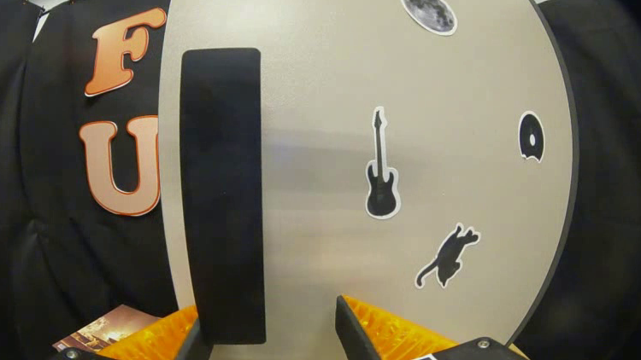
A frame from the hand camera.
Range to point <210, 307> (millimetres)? Looking through the camera, point <210, 307> is about 105 millimetres away.
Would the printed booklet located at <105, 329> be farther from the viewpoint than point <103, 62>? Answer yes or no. no
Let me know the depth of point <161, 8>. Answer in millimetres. The camera is separated from point <161, 8> by 527 millimetres.
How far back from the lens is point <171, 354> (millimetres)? The camera is separated from point <171, 354> by 79 millimetres.
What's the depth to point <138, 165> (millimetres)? Relative to the camera, point <138, 165> sits at a depth of 555 millimetres.
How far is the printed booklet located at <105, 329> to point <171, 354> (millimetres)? Measured point to point, the printed booklet located at <105, 329> and point <171, 354> are 519 millimetres apart.
